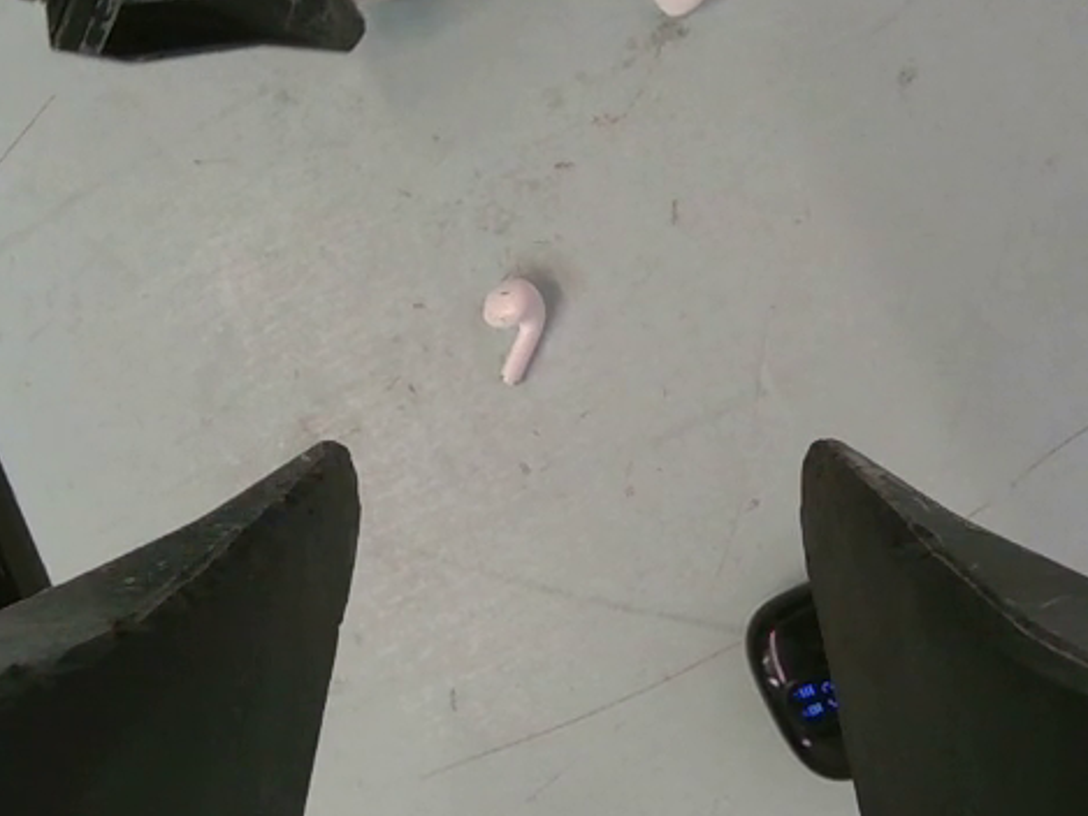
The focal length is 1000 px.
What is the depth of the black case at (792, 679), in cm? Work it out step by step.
Actual size ≈ 4.8 cm
Endpoints: (773, 598), (815, 773)
Apparent size = sqrt((815 - 773)^2 + (773 - 598)^2) = 180 px
Distance = focal length * actual size / apparent size = 1000 * 4.8 / 180 = 26.7 cm
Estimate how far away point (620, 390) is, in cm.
30.2
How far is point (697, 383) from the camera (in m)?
0.298
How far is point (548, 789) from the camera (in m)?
0.303
